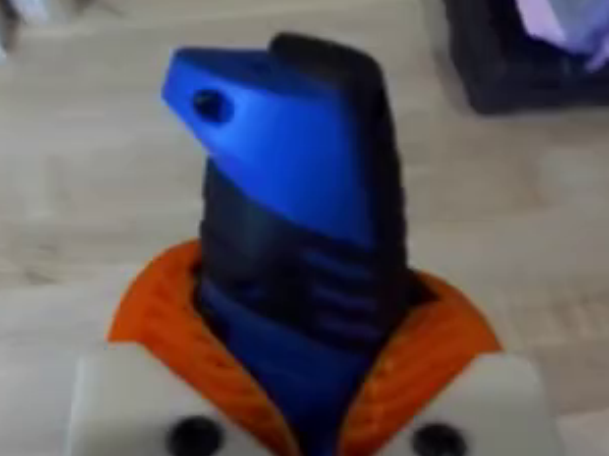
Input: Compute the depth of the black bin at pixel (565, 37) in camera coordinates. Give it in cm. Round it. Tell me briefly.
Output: 48cm or so.
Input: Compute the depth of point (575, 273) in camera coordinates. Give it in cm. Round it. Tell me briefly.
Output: 52cm or so.
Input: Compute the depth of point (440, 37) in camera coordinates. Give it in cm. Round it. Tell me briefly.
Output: 58cm or so.
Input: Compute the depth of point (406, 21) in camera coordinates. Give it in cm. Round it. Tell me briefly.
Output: 58cm or so.
